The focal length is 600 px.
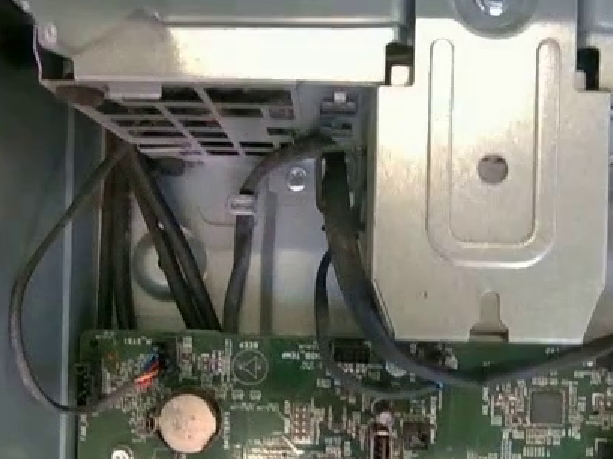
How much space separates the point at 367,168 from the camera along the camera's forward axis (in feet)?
0.441

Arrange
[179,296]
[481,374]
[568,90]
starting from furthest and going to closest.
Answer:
[179,296] → [481,374] → [568,90]

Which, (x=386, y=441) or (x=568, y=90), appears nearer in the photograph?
(x=568, y=90)

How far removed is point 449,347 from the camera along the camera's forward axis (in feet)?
0.665

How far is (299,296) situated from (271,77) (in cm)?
10.6

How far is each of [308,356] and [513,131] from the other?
11.0 centimetres

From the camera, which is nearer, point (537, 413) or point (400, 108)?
point (400, 108)

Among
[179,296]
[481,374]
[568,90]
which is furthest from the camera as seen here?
[179,296]

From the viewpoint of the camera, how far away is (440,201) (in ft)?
0.405

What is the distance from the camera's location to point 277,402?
0.202 m

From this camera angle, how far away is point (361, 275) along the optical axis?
132mm

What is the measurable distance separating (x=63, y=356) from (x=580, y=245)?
0.161 meters

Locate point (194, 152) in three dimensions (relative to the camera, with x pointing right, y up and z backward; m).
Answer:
(-0.039, 0.026, -0.208)

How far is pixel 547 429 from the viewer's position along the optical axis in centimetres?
19.9

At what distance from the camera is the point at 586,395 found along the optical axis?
0.655ft

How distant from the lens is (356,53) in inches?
5.05

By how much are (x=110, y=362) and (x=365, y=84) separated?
134 mm

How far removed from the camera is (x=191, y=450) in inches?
7.70

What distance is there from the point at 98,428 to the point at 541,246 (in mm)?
160

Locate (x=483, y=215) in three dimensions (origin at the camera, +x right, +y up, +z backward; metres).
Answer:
(0.036, 0.003, -0.123)

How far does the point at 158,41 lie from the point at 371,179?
0.054 m

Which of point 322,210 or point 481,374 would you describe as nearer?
point 322,210

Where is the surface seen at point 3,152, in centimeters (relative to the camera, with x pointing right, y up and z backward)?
(-8.1, 2.1, -16.1)
